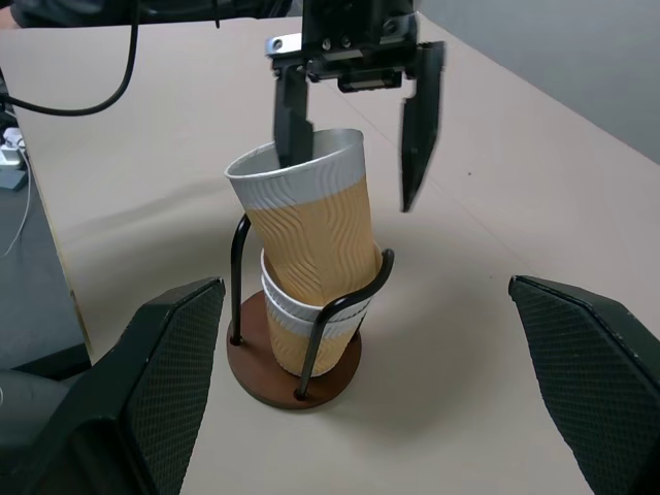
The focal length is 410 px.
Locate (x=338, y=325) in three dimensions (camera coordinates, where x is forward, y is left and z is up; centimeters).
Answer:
(23.2, -0.8, -4.4)

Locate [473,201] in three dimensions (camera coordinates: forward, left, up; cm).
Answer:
(46.8, -17.1, 5.3)

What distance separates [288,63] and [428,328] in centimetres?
23.3

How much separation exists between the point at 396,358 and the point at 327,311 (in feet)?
0.438

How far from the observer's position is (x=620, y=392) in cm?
6.5

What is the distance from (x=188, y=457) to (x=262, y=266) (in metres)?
0.157

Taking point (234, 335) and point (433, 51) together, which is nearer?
point (433, 51)

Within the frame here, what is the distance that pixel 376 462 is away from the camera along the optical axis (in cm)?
27.0

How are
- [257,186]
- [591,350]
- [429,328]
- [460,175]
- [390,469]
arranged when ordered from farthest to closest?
[460,175]
[429,328]
[390,469]
[257,186]
[591,350]

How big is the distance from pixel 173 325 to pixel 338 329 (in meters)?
0.170

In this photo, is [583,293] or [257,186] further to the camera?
[257,186]

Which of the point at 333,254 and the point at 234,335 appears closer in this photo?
the point at 333,254

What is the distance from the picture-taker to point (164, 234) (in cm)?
37.2

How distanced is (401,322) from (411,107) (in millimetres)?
193

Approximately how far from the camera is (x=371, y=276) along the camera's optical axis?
231 mm

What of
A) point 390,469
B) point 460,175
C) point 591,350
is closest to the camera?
point 591,350

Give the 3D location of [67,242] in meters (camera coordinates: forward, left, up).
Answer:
(0.352, 0.225, 0.004)

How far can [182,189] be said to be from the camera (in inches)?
16.28

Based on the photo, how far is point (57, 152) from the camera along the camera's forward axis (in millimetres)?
421

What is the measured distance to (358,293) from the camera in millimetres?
213

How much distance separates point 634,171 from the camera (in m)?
0.589

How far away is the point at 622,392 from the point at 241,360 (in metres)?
0.261

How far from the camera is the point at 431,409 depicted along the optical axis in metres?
0.298
